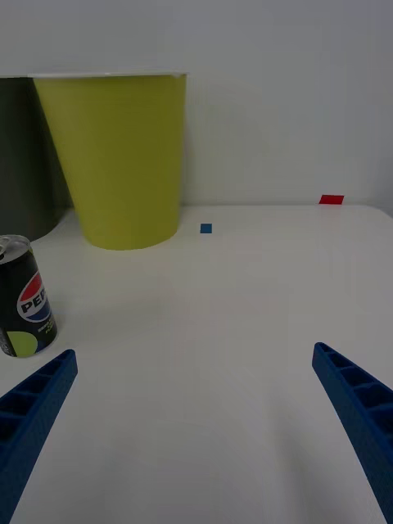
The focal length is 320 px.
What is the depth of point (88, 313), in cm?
35.7
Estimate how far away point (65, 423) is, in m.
0.244
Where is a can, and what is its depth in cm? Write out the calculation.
Position in the image: (24, 297)
Opposite edges: (28, 241), (28, 356)
Size in the image = 356 - 241 = 115 px
True size ≈ 10.8 cm
Depth = focal length × true size / size in the image = 320 × 10.8 / 115 = 30.1 cm
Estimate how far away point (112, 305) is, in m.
0.368
